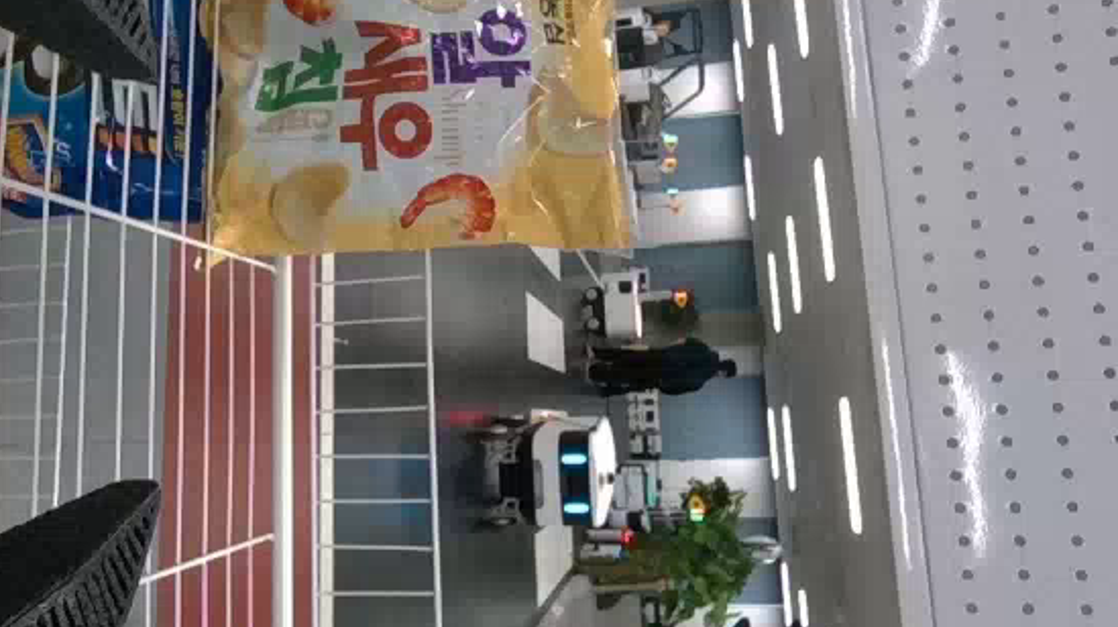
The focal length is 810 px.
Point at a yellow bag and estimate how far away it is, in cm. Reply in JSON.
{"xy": [428, 96], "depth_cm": 41.7}
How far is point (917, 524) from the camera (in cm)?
39.8
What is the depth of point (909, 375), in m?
0.410
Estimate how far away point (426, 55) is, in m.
0.418
